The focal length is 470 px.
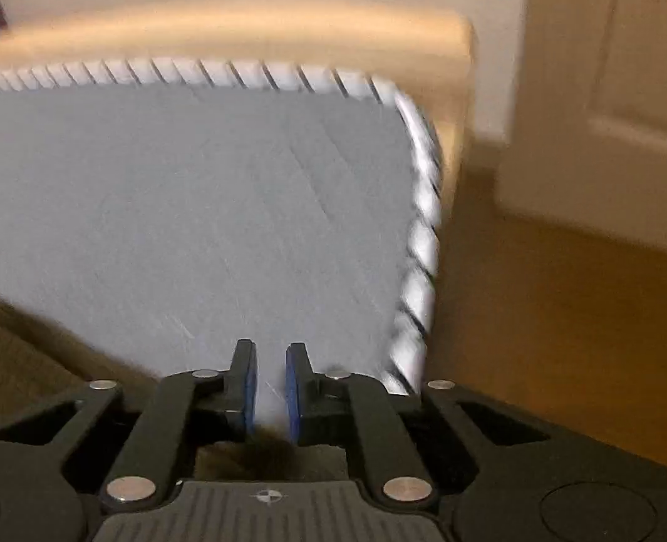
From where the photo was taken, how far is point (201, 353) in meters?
0.215

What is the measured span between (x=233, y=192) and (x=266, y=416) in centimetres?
14.9

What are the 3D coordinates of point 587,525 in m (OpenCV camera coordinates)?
(0.034, 0.033, 0.048)

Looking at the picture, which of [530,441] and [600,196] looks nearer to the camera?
[530,441]

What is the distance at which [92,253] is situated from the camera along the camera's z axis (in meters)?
0.260

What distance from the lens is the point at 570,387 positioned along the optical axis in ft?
2.297

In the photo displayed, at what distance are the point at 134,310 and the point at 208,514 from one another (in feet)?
0.660

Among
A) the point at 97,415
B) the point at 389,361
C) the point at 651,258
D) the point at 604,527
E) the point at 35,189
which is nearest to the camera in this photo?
the point at 604,527

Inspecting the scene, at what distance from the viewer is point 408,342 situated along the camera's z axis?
215 millimetres

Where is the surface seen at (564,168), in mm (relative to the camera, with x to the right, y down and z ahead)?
(445, -186, 794)

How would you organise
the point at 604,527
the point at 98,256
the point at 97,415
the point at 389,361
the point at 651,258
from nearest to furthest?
the point at 604,527, the point at 97,415, the point at 389,361, the point at 98,256, the point at 651,258

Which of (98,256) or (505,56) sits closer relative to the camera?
(98,256)

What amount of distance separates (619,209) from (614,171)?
0.316 ft

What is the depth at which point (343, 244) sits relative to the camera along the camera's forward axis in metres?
0.253

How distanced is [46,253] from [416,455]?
0.282m

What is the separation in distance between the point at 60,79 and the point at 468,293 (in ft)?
2.414

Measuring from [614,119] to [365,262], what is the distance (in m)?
0.707

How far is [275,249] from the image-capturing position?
0.254 m

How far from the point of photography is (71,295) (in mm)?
240

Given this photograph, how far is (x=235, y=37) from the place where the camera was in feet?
1.133

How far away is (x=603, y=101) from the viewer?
0.672 metres

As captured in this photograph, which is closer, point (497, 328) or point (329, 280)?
point (329, 280)

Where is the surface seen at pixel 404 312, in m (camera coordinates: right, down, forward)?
(0.035, 0.020, 0.225)
